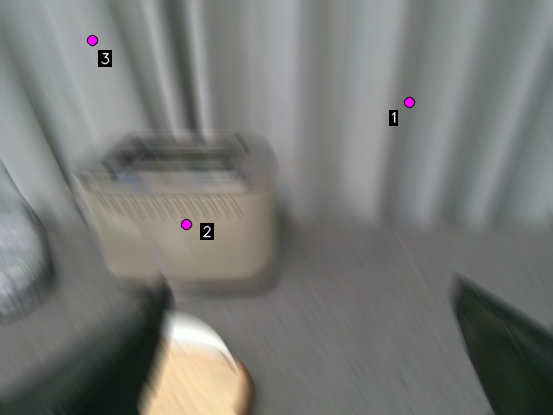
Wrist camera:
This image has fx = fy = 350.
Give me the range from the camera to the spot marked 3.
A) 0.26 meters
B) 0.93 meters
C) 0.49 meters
C

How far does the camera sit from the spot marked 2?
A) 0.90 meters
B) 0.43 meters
B

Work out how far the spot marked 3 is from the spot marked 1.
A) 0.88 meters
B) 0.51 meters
B

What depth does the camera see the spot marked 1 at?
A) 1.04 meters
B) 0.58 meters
B

